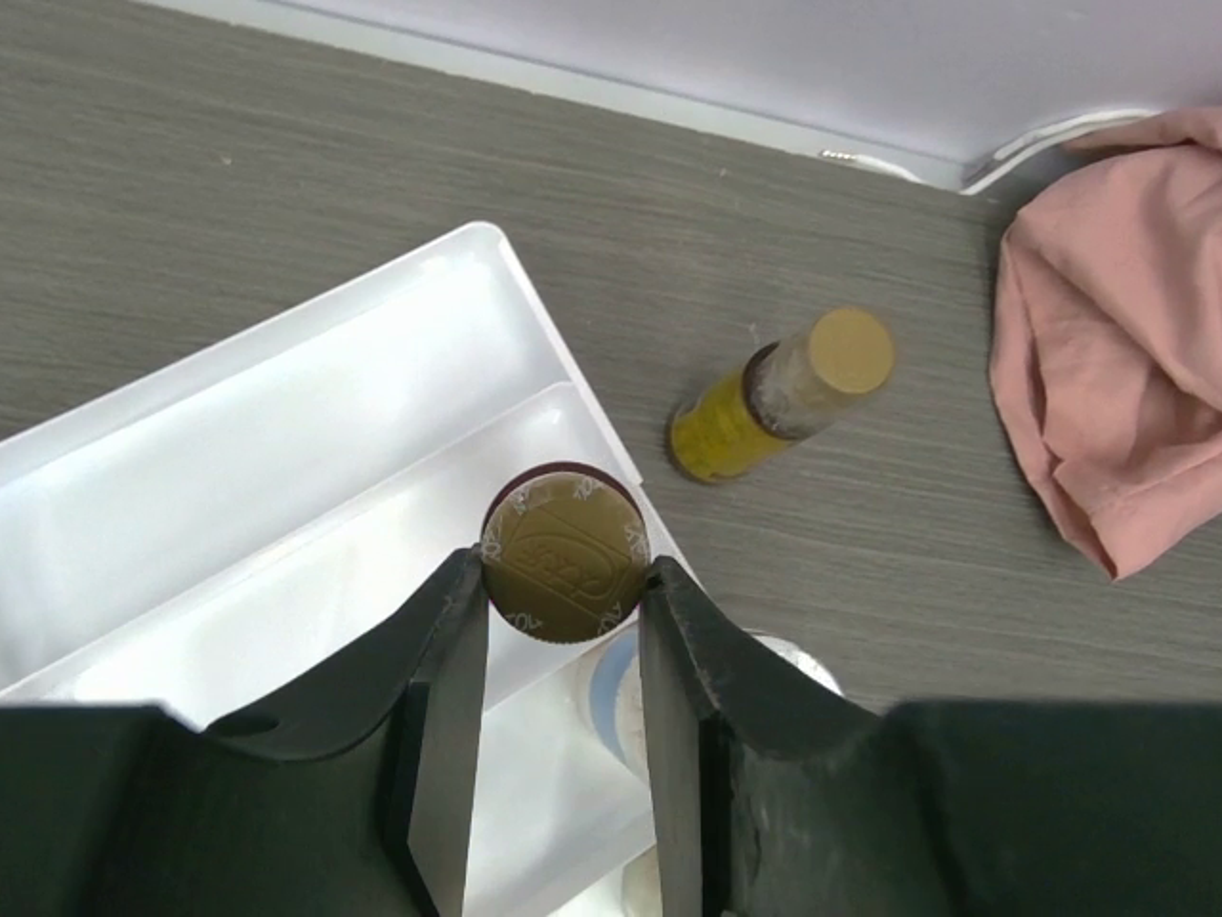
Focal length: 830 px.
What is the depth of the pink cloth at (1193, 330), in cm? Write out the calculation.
Actual span ≈ 18.9 cm
Opposite edges: (1193, 109), (1193, 528)
Apparent span = 528 - 109 = 419 px
Distance from the camera = focal length · actual span / apparent span = 830 · 18.9 / 419 = 37.4 cm
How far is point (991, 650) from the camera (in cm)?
40.1
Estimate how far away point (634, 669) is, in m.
0.274
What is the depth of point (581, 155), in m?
0.414
